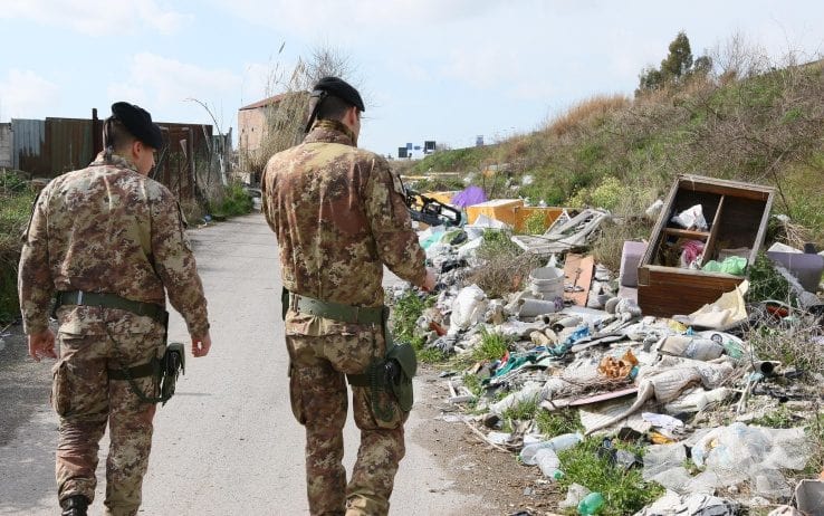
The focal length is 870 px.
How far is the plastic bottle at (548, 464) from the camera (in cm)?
529.3
